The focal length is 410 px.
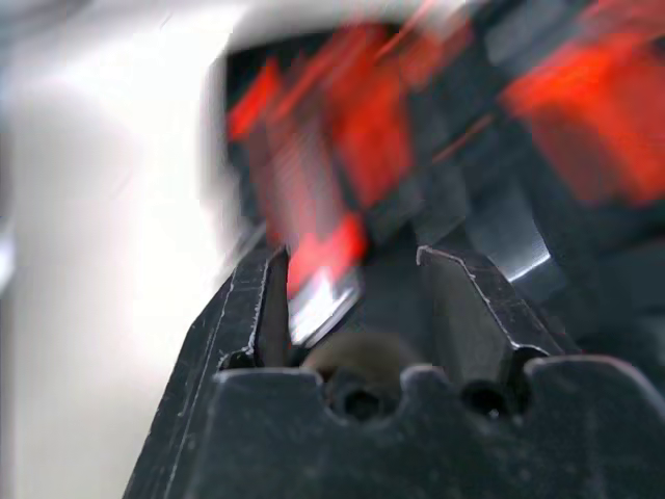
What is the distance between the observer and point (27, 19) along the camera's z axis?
0.941 ft

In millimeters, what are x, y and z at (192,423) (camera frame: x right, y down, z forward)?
(-19, 25, 58)

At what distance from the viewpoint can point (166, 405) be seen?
0.061 m

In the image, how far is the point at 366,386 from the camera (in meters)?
0.062

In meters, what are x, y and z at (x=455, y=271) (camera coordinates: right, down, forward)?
(0.026, 0.005, 0.083)

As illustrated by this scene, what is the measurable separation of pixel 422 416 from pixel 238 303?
1.37 inches

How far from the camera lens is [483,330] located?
0.231 feet

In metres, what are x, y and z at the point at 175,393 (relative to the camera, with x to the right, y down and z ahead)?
(-0.023, 0.022, 0.061)

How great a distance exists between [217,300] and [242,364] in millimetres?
17

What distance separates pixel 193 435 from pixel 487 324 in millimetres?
49

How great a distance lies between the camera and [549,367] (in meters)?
0.061

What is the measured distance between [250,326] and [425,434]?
3.0 centimetres

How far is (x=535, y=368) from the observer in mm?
61

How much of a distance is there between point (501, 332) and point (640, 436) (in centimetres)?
2.1

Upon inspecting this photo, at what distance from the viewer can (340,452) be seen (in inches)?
1.97

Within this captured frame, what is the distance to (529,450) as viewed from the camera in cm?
4.9

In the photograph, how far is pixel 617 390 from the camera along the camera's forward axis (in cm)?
5.6
